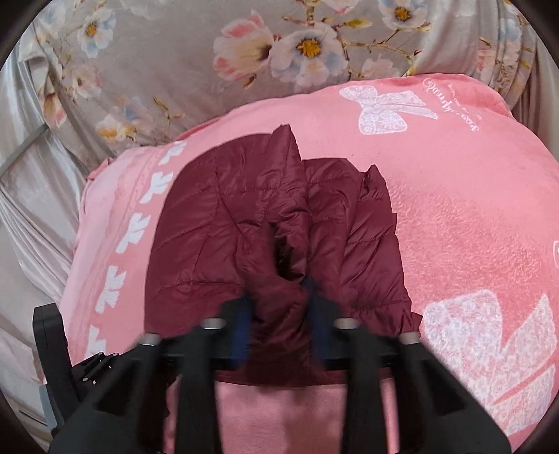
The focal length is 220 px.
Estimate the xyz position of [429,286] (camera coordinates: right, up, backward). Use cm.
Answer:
(15.8, -6.4, -17.9)

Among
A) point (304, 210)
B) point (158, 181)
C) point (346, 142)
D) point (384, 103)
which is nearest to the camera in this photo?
point (304, 210)

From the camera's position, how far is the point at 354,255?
0.17 m

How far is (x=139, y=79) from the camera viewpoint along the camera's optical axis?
415mm

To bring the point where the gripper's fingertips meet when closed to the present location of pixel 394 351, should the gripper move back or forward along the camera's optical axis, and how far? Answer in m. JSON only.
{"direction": "back", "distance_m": 0.068}

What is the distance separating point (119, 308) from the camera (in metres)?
0.29

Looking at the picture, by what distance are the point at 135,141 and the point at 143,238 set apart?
0.49 metres

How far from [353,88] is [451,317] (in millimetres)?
593

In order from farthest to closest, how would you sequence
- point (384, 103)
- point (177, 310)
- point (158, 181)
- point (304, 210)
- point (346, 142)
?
point (158, 181) → point (384, 103) → point (346, 142) → point (304, 210) → point (177, 310)

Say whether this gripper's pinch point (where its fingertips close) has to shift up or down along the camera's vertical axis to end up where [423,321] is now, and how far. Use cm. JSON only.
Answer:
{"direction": "down", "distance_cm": 5.7}

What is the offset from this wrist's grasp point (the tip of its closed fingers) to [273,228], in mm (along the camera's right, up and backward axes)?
(-5, 35, -24)

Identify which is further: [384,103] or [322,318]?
[384,103]

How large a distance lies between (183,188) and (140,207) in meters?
0.34

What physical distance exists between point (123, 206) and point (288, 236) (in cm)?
57.2

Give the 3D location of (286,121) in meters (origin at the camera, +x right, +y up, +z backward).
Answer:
(0.017, 0.245, -0.458)

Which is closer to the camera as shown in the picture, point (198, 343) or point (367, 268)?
point (198, 343)

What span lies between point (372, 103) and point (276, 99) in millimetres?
278

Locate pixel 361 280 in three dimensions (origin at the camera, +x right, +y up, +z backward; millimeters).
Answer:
(67, -44, -162)

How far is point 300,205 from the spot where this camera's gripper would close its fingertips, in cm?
6.3

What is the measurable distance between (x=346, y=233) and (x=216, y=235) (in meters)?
0.11

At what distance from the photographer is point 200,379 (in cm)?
4.9

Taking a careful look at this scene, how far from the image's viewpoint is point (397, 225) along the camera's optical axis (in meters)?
0.24

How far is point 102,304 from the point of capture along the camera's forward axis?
30.8 cm

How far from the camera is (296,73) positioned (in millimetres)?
494

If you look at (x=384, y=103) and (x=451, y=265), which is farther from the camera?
(x=384, y=103)

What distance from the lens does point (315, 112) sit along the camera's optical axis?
44.3 cm

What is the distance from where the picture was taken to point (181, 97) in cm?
50.8
